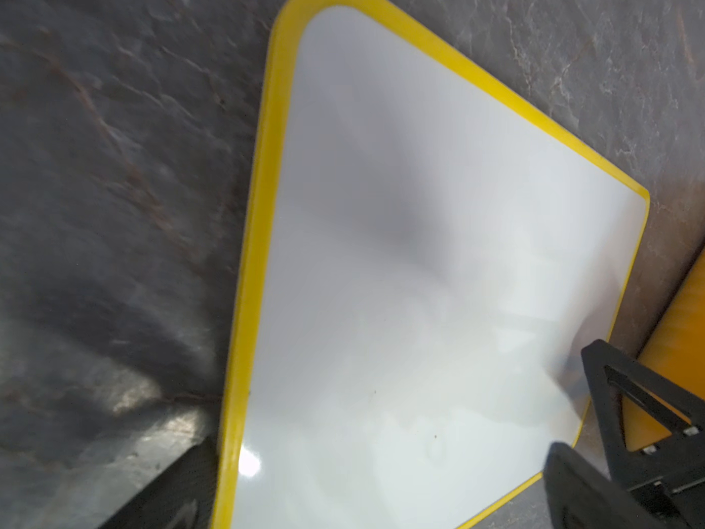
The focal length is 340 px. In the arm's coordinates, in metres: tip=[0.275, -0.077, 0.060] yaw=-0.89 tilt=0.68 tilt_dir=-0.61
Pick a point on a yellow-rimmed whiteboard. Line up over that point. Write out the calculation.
Yellow-rimmed whiteboard: at (440, 238)
Spot straight below the gripper: (310, 395)
Offset right in the picture ≈ 0.058 m
Offset up in the picture ≈ 0.047 m
Picture right, in the arm's axes = (cos(yaw), sin(yaw)) = (cos(-0.89), sin(-0.89)) = (0.629, -0.777)
Picture up, in the arm's axes = (-sin(yaw), cos(yaw)) = (0.777, 0.629)
Move = offset right × picture right + offset up × picture up = 0.058 × (0.629, -0.777) + 0.047 × (0.777, 0.629) = (0.073, -0.016) m
Target = tip + move = (0.275, -0.077) + (0.073, -0.016) = (0.348, -0.093) m
Length of the move = √(0.073² + (-0.016)²) = 0.075 m
Lined up before moving (within 0.02 m)? 0.075 ≥ 0.02, so no
